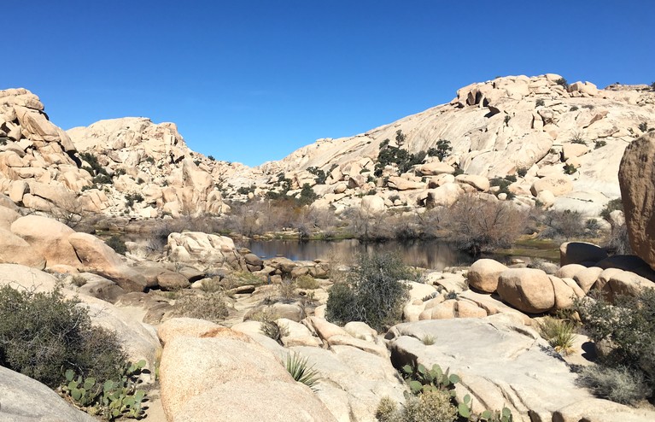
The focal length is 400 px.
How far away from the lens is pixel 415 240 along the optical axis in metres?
42.4

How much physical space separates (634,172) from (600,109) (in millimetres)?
68956

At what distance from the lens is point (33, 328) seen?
643cm

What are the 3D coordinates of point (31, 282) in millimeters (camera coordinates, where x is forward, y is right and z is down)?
(10656, -7981, 1921)

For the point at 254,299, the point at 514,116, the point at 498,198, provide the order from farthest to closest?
the point at 514,116 > the point at 498,198 > the point at 254,299

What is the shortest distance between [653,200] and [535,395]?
642cm

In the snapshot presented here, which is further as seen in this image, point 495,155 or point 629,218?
point 495,155

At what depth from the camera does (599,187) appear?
47812mm

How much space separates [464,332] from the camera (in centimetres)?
1009

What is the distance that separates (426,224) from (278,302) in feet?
101

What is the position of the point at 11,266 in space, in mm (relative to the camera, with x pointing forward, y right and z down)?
(10938, -8735, 1546)

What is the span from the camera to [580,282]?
39.8 feet

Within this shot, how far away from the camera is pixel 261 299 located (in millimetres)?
18656

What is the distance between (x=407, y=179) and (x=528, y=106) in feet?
98.5

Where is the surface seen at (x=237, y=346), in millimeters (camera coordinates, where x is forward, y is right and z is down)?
(6020, -1364, 2059)

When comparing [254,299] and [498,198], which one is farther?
[498,198]

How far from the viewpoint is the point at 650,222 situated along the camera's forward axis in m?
10.1

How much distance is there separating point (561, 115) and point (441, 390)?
74895mm

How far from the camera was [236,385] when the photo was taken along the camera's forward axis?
495 centimetres

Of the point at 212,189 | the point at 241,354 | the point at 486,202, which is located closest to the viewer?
the point at 241,354

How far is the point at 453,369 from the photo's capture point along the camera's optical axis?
8047 mm

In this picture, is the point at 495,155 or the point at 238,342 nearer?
the point at 238,342

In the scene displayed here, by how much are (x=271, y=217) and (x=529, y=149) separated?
4047 cm
